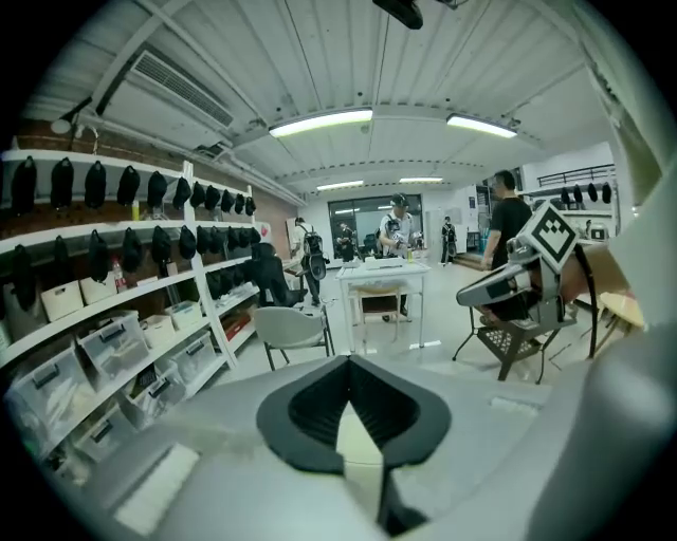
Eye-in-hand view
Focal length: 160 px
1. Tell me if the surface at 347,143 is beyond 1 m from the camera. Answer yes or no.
yes
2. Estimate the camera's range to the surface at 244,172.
2.12 m
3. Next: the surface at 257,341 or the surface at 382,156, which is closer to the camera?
the surface at 257,341
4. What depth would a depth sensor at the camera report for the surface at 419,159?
2.86 m
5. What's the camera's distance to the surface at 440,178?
3.27 m
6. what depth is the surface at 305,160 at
2.75 m
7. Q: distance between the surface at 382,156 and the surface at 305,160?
1.59 m
